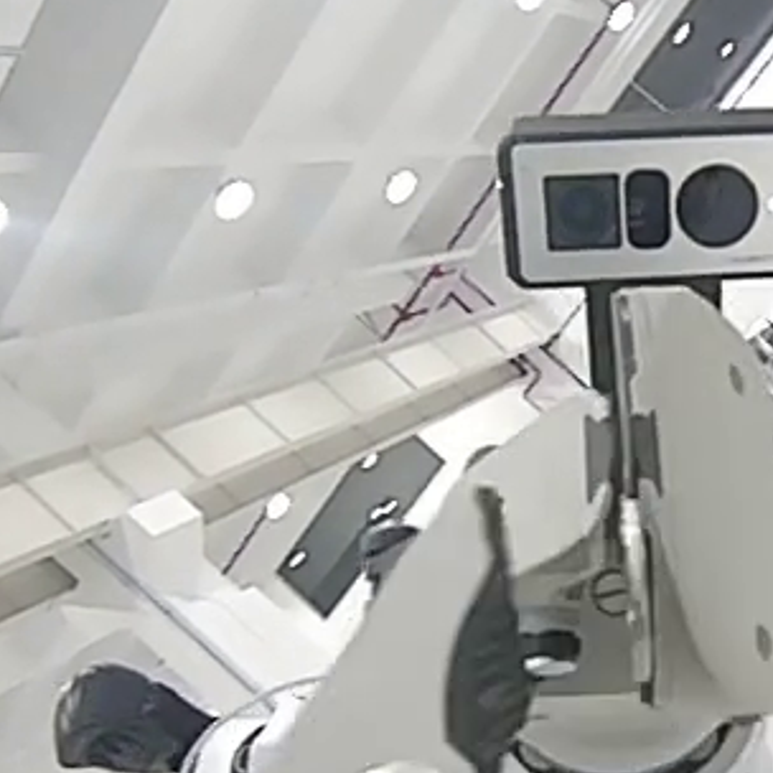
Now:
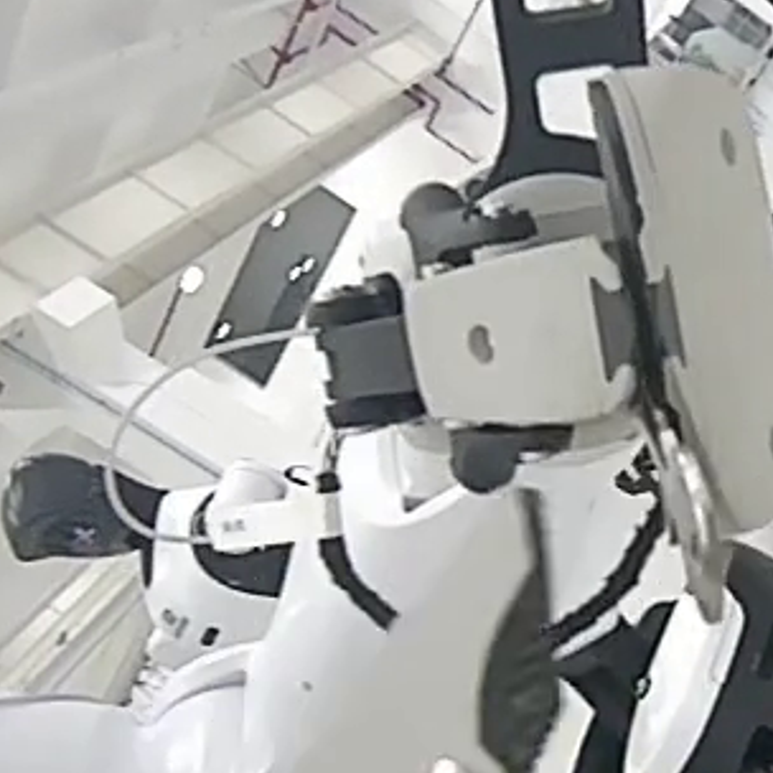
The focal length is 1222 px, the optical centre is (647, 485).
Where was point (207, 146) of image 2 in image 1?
[317, 385]
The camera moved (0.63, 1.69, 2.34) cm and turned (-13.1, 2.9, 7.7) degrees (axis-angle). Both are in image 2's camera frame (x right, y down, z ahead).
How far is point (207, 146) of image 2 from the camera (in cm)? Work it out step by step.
In image 1: (317, 385)
Lens distortion: too large to triangulate
Depth by eye: about 716.0 cm
